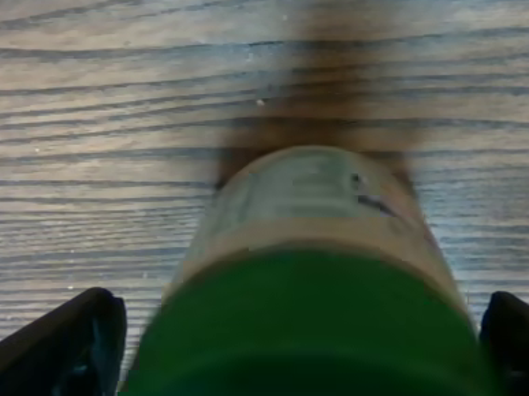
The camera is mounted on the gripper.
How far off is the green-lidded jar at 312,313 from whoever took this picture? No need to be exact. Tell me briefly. I'd estimate 65 millimetres.
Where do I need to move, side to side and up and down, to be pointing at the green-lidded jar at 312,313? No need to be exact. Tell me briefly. Approximately 4 millimetres to the right and 23 millimetres up.
